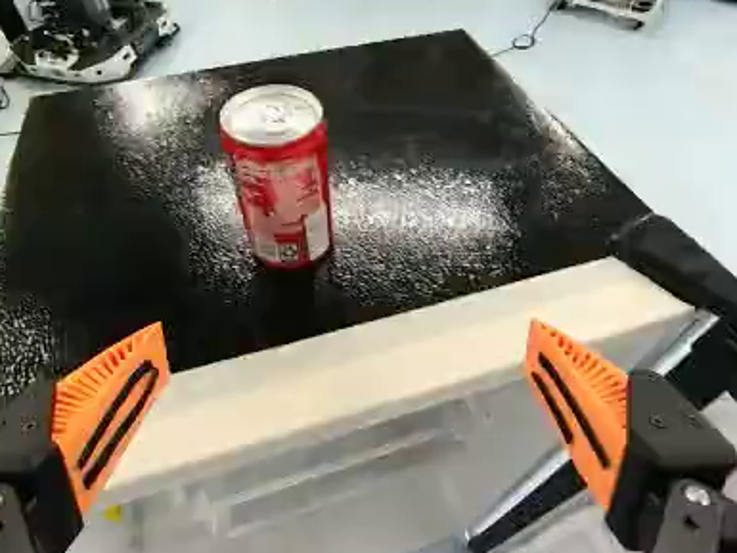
Next: overall length of the red can. Roughly is fine. Don't use digits.
Answer:
Eleven centimetres.
Tell me the distance from the camera to the red can. Roughly is fine. Don't use digits.
Answer:
Twenty-four centimetres.
the red can, width
Roughly is fine. Don't use digits.
Answer:
Five centimetres.
